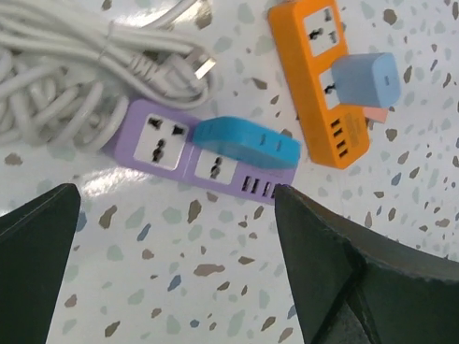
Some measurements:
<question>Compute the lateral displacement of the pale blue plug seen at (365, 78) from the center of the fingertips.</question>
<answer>Right 0.142 m.</answer>
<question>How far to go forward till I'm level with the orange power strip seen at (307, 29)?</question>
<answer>0.176 m.</answer>
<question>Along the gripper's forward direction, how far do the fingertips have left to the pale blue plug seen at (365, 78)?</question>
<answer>0.138 m.</answer>
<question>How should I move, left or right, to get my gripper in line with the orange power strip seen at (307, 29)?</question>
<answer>Right.</answer>
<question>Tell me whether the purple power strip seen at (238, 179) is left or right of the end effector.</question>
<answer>Right.</answer>
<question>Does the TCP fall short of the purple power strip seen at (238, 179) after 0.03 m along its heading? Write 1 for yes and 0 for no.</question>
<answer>1</answer>
